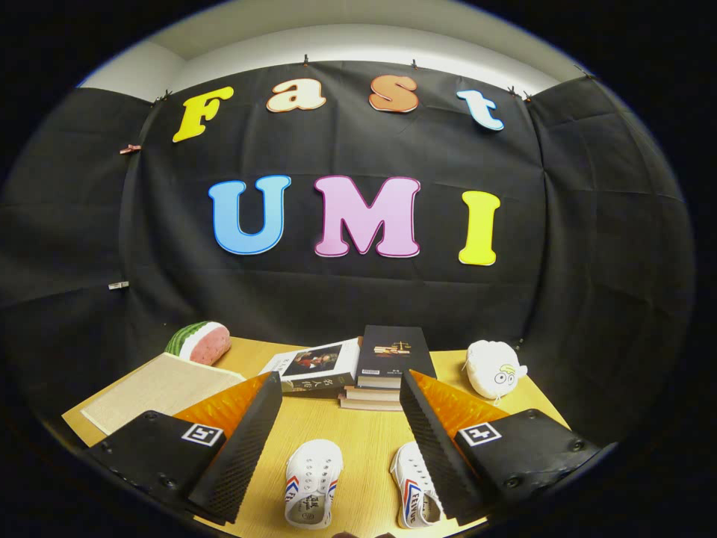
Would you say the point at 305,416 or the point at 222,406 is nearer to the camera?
the point at 222,406

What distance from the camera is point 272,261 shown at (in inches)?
33.60

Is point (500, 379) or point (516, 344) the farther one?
point (516, 344)

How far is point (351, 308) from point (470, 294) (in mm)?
461

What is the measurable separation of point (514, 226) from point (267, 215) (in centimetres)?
96.1

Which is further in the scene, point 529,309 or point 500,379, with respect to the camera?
point 529,309

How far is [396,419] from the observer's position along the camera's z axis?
0.42 metres

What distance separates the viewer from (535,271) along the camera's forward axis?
2.839ft

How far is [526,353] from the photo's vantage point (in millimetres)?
873

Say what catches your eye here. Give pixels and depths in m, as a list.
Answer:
- table (362, 441): 0.356 m
- watermelon cushion (199, 342): 0.551 m
- white plush (493, 368): 0.460 m

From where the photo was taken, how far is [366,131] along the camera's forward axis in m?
0.78

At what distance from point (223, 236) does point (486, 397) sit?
103.0 centimetres

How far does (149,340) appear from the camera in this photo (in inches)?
31.11

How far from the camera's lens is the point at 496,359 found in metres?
0.48

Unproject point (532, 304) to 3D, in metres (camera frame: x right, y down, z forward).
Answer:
(0.780, 0.171, 0.887)

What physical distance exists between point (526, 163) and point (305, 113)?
37.56 inches

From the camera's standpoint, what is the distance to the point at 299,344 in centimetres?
88.7

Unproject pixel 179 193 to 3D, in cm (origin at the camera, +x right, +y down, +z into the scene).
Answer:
(-75.0, -38.2, 79.0)
